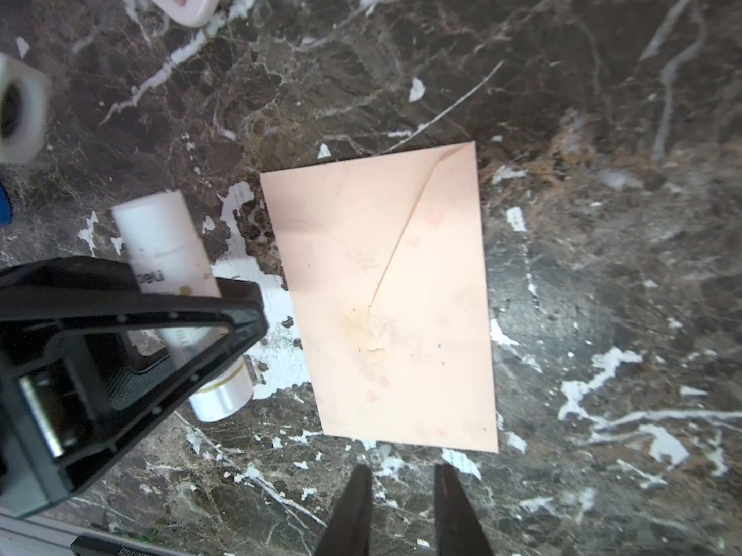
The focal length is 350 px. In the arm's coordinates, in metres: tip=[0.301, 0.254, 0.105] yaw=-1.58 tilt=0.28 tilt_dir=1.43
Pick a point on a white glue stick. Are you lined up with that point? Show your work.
White glue stick: at (177, 287)
Where the gripper would land: (446, 287)
Error right in the picture ≈ -0.095 m
Error up in the picture ≈ 0.019 m
Picture right, in the arm's axes = (cos(yaw), sin(yaw)) = (cos(-1.58), sin(-1.58)) = (-0.009, -1.000)
Picture up, in the arm's axes = (-sin(yaw), cos(yaw)) = (1.000, -0.009)
Move = error right × picture right + error up × picture up = -0.095 × (-0.009, -1.000) + 0.019 × (1.000, -0.009) = (0.020, 0.095) m
New position = tip + move = (0.301, 0.254) + (0.020, 0.095) = (0.321, 0.349) m
Distance to move = √(0.020² + 0.095²) = 0.097 m
Lined up (within 0.02 m)? 0.097 ≥ 0.02, so no
